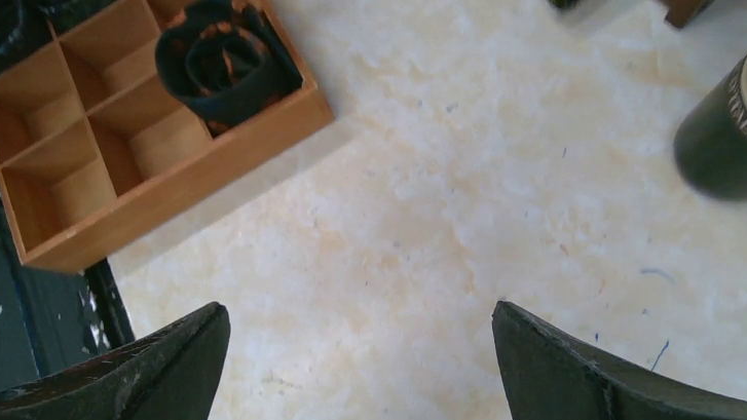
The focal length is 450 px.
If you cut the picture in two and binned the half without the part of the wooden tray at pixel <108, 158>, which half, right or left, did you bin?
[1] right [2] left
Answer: 1
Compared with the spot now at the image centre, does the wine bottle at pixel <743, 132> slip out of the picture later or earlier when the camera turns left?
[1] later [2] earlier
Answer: 2
